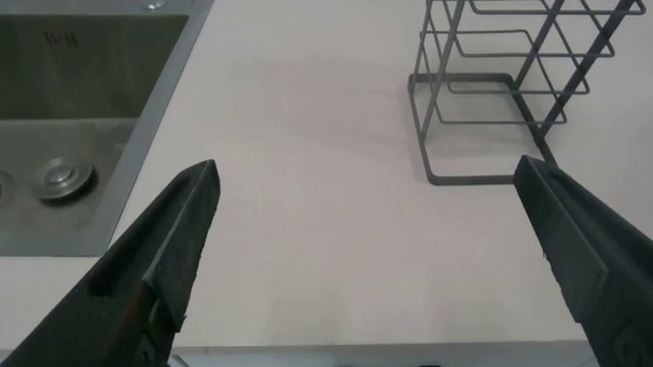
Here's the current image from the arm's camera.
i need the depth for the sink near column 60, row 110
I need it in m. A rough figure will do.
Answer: approximately 0.64 m
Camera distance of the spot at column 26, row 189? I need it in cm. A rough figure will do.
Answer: approximately 57 cm
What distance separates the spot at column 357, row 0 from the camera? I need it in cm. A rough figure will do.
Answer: approximately 56 cm
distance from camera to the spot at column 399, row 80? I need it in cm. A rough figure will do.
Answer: approximately 43 cm
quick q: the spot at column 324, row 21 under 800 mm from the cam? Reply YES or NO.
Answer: YES
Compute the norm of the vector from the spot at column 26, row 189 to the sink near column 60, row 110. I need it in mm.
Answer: approximately 139 mm
